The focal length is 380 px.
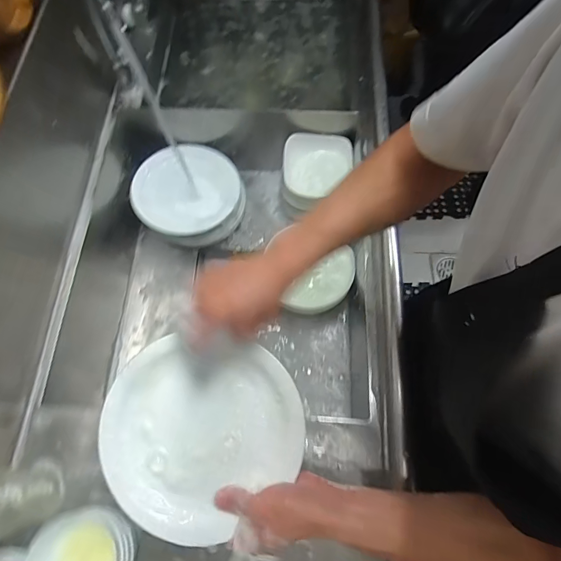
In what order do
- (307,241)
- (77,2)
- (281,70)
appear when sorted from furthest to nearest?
(281,70), (77,2), (307,241)

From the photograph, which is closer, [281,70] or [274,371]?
[274,371]

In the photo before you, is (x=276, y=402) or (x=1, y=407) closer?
(x=276, y=402)

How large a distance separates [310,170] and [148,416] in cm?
63.8

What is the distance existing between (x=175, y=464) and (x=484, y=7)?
92.8cm

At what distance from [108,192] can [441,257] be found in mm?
1236

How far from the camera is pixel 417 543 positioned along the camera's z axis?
0.34 m

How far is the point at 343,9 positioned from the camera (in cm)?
102.3

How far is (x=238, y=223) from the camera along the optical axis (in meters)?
0.87

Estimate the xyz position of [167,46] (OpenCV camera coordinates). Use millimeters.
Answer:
(-276, -575, 942)

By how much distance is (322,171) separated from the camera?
2.876 feet

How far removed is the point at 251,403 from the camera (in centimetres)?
44.6

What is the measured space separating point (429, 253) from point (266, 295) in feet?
4.26

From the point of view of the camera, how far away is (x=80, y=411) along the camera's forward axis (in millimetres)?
608

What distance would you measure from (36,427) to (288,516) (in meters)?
0.41

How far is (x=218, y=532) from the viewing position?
16.41 inches

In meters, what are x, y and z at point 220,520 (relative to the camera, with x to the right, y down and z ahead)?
(-0.067, 0.271, 0.424)

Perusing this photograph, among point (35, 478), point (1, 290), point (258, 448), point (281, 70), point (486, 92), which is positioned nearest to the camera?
point (486, 92)

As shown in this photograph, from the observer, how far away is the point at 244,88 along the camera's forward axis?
92.7 cm

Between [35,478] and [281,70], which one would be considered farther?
[281,70]

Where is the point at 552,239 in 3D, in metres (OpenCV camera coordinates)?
(0.154, -0.023, 0.211)

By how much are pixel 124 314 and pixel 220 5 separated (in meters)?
0.86

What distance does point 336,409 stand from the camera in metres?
0.74
